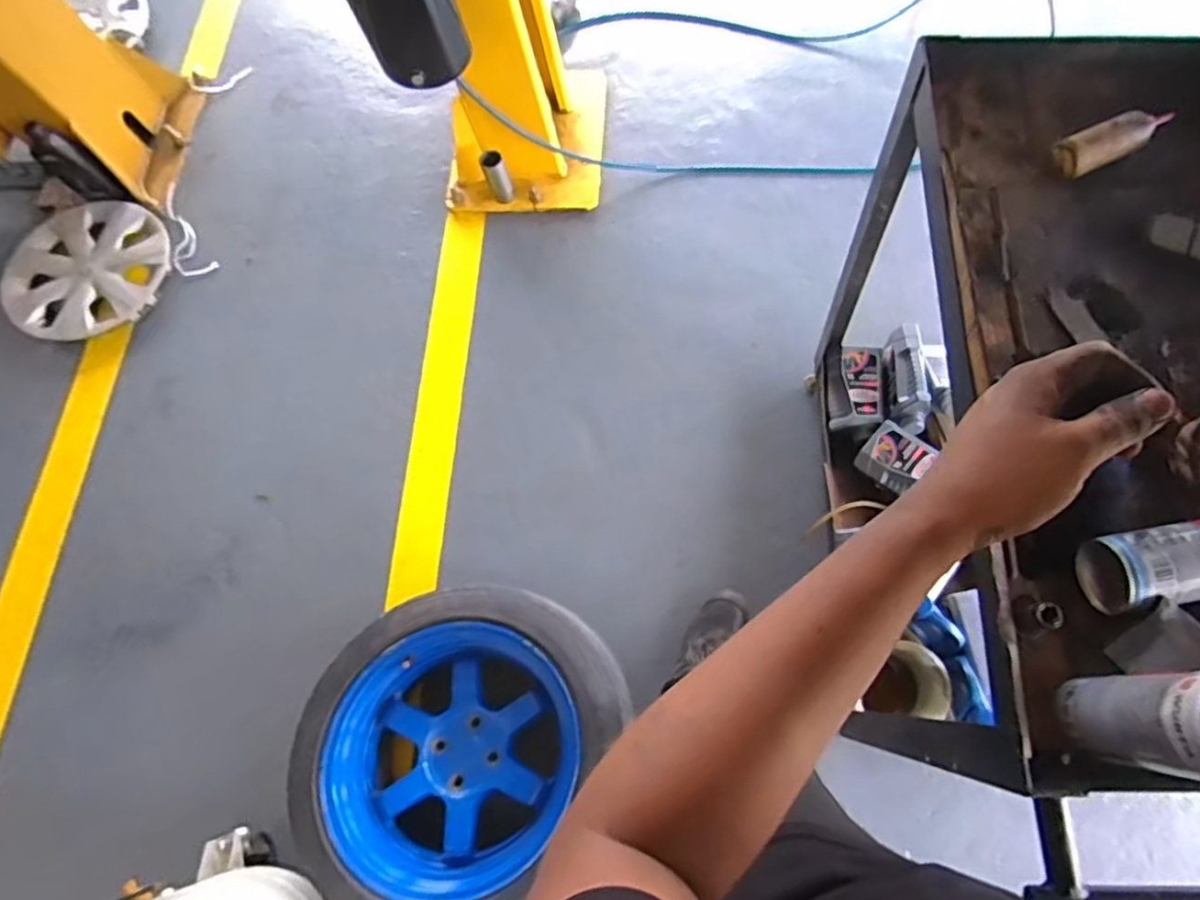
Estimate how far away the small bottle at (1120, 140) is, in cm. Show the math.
Endpoints: (1054, 165), (1173, 113)
Real size ≈ 14.7 cm
Size in pixels = √((1173 - 1054)² + (165 - 113)²) = 130 px
Focal length ≈ 650 px
Distance from the camera = focal length · real size / size in pixels = 650 · 14.7 / 130 = 73.5 cm
